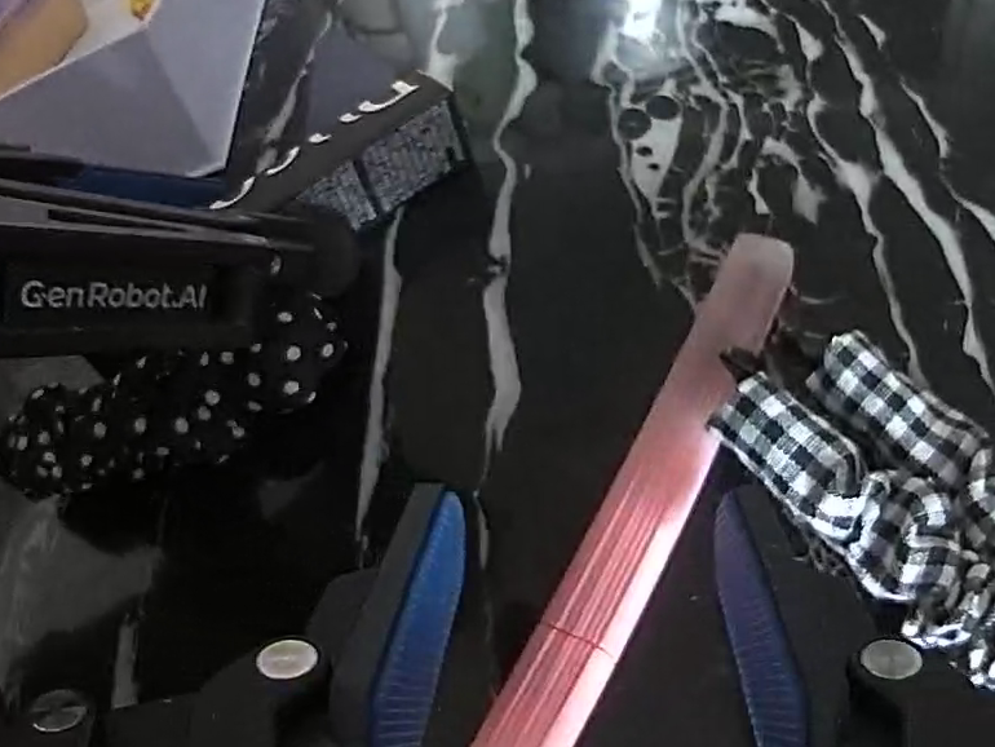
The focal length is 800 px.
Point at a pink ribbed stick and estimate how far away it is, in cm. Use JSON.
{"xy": [523, 746], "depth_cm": 11.1}
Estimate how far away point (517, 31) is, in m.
0.263
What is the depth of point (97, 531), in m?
0.161
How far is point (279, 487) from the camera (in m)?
0.162
